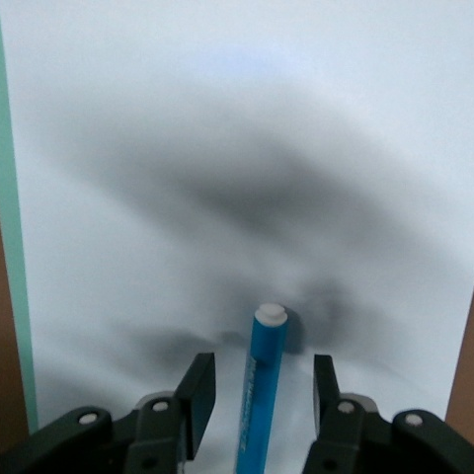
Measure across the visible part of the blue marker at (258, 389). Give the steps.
True size ≈ 1.6 cm
Edge pixels: (244, 387), (276, 392)
Size in the image = sqrt((276 - 244)^2 + (392 - 387)^2) = 32 px
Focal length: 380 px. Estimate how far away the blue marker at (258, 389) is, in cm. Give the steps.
Distance = focal length * true size / size in the image = 380 * 1.6 / 32 = 19.0 cm
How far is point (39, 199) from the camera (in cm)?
16.7
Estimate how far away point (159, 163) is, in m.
0.16
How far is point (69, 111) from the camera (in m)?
0.16
